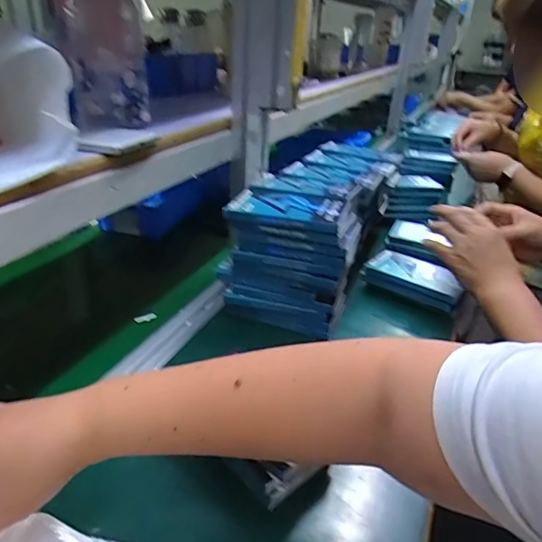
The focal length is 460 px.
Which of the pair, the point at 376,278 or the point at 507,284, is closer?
the point at 507,284

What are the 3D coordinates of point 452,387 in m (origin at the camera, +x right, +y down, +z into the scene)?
(0.096, 0.062, 0.247)

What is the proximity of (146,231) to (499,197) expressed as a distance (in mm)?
778

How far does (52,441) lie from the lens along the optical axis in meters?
0.284

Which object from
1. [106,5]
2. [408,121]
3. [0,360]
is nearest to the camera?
[106,5]

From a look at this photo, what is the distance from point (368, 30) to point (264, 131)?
1.003 meters

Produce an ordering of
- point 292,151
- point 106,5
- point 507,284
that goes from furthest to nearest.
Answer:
point 292,151, point 507,284, point 106,5

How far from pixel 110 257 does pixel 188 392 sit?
1.987 ft

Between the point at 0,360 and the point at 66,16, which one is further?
the point at 0,360

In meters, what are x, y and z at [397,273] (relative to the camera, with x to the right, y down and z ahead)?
(0.180, 0.003, 0.660)

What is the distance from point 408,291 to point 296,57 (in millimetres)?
340

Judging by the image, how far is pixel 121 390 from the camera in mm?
300

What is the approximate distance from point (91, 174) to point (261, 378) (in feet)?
0.804

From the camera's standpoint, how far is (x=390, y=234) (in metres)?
0.801

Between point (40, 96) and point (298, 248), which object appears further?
point (298, 248)

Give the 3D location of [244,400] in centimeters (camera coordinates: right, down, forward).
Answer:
(-1.7, 8.2, 29.2)

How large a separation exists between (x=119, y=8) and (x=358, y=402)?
450 millimetres

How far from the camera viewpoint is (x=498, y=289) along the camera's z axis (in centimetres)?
55.1

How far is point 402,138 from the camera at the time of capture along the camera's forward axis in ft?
4.687

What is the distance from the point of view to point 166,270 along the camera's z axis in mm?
880

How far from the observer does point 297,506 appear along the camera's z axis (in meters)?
0.378

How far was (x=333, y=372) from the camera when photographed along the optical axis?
0.955 feet

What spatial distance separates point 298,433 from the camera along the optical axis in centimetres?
29.3
